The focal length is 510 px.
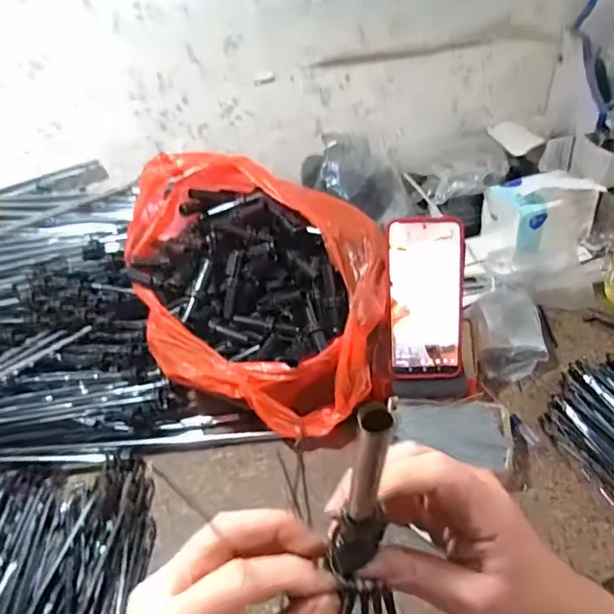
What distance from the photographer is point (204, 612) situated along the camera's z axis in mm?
190

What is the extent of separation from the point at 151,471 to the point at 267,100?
514 millimetres

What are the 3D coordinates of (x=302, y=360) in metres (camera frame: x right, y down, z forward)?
(0.002, 0.058, 0.515)

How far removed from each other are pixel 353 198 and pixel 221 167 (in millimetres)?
199

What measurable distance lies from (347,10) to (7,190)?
0.499m

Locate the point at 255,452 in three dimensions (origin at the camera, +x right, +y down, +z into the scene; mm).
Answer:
(-50, 165, 570)

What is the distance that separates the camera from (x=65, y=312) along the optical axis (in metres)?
0.583

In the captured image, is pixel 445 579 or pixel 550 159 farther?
pixel 550 159

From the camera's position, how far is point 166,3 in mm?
678

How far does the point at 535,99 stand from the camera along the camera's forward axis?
84.0 centimetres

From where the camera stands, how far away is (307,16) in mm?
711

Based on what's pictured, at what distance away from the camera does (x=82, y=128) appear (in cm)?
74.8

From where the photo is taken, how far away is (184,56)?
718 millimetres

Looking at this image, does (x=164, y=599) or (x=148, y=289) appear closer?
(x=164, y=599)

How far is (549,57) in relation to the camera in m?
0.799

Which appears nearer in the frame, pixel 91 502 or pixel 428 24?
pixel 91 502

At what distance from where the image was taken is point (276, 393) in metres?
0.519

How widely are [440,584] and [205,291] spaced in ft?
1.378

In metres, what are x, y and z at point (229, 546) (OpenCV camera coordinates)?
(-0.029, 0.100, 0.210)

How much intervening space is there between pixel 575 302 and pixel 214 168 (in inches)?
19.46

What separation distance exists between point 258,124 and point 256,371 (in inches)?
16.27

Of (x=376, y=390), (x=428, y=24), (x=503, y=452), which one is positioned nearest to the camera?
(x=503, y=452)

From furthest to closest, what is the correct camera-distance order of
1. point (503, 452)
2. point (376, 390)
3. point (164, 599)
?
point (376, 390) > point (503, 452) > point (164, 599)
